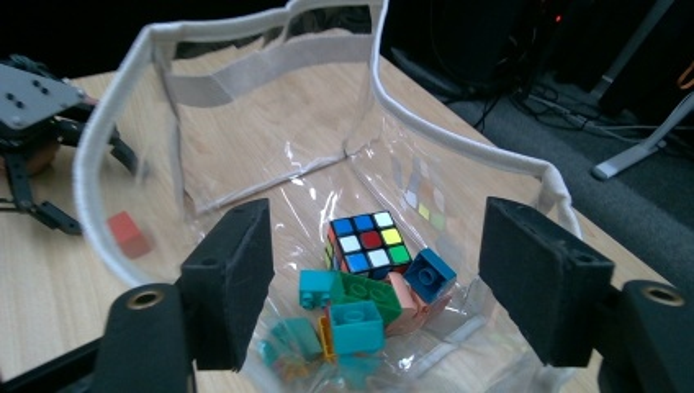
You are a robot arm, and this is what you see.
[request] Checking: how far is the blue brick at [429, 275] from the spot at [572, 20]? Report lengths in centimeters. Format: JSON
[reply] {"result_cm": 144.8}
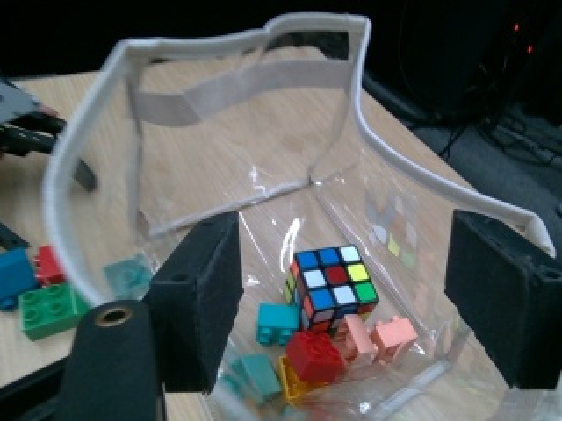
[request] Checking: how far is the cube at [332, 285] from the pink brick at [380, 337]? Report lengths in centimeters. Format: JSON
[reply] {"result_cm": 5.7}
